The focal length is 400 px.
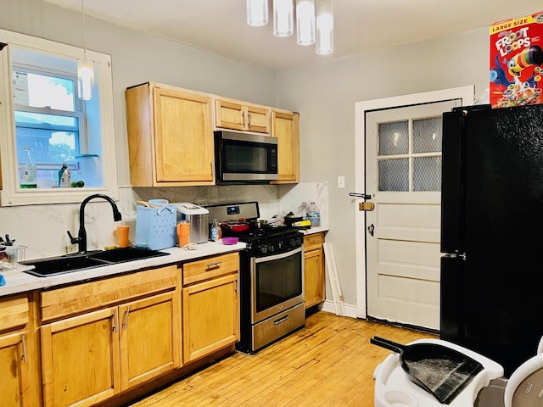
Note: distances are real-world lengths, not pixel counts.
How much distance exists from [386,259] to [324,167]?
3.57ft

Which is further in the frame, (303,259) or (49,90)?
(303,259)

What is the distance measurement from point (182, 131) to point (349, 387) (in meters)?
2.14

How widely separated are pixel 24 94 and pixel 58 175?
0.58m

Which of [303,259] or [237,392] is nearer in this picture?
[237,392]

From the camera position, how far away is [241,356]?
3.11 meters

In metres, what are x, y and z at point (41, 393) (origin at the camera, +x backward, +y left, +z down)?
(-2.03, 1.16, 0.96)

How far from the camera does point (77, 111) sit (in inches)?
116

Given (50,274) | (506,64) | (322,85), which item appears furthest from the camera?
(322,85)

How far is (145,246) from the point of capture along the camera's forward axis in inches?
110

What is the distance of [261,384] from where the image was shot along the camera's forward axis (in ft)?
8.82

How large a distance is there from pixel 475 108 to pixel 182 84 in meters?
2.45

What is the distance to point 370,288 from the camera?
382 centimetres

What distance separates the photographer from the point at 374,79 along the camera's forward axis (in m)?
3.70

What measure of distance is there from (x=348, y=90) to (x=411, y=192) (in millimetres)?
1159

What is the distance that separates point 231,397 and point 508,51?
2373 mm

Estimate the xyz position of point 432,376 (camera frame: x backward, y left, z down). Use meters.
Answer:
(-1.30, -0.52, 0.56)

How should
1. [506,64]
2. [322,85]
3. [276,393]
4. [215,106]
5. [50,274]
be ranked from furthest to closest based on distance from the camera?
[322,85]
[215,106]
[276,393]
[50,274]
[506,64]

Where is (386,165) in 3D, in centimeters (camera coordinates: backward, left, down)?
(-367, -105, -34)

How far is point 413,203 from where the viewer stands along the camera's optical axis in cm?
350

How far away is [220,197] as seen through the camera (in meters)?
3.75

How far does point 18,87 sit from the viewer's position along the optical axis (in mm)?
2660

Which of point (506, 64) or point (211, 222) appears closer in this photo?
point (506, 64)
